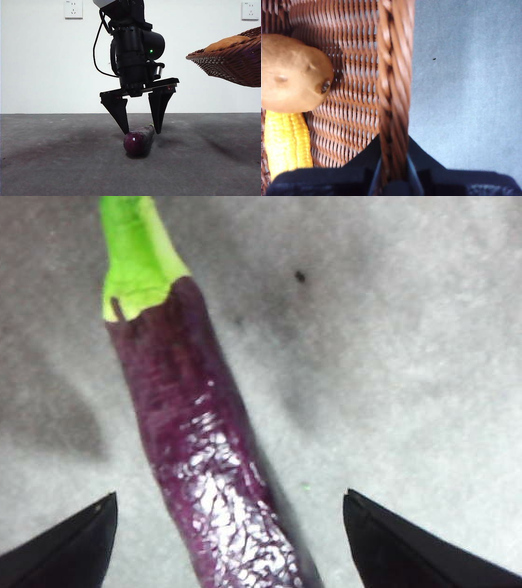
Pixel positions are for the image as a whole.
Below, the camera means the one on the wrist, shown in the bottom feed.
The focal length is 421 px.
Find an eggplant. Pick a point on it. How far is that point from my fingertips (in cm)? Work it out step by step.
Where the fingertips would meet: pixel (231, 505), depth ≈ 13.3 cm
Eggplant: pixel (210, 475), depth ≈ 12.5 cm
Ahead = object depth - fingertip depth = 12.5 - 13.3 = -0.8 cm
Right of the fingertips ≈ -0.6 cm
Down from the fingertips ≈ -1.0 cm
Total distance = sqrt(ahead^2 + right^2 + down^2) = sqrt((-0.8)^2 + (-0.6)^2 + (-1.0)^2) = 1.4 cm
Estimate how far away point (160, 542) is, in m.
0.164
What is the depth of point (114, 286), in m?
0.109
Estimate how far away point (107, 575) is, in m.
0.164
